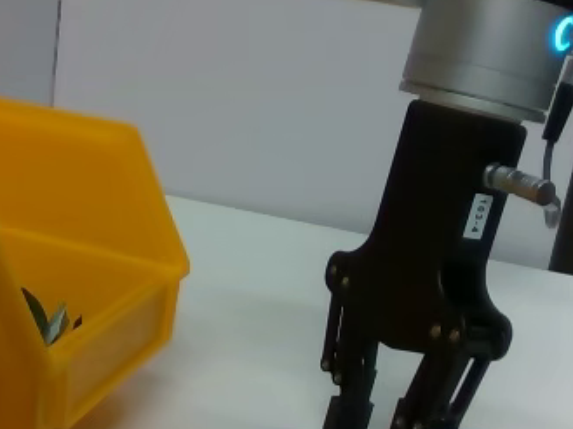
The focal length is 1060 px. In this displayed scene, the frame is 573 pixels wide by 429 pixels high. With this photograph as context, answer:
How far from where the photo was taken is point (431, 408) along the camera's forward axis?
0.39 m

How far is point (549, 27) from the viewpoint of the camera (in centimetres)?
35.5

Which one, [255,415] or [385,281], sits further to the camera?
[255,415]

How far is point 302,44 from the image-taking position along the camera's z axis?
793mm

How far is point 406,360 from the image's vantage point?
579mm

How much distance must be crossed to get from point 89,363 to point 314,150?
1.438 feet

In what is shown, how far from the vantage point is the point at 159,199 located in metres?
0.48

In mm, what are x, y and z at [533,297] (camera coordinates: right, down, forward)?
(161, 55, 715)

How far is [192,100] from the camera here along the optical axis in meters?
0.81

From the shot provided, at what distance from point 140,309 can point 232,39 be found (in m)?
0.40

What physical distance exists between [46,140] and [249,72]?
340mm

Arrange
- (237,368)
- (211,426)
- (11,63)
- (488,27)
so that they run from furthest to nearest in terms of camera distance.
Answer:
1. (11,63)
2. (237,368)
3. (211,426)
4. (488,27)

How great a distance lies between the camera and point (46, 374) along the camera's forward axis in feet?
1.18

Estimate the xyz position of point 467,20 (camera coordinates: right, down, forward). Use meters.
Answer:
(0.058, -0.062, 0.354)

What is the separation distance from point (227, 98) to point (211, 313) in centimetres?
25.4

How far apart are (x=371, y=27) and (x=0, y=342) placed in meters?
0.48

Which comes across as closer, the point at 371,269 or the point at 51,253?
the point at 371,269

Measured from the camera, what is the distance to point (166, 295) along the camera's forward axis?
467 millimetres

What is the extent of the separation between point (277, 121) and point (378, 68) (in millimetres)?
83

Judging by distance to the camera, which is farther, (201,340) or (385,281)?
(201,340)

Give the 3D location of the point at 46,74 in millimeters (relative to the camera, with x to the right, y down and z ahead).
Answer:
(-186, -109, 815)

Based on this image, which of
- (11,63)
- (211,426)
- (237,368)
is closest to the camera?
(211,426)

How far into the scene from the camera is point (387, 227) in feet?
1.25
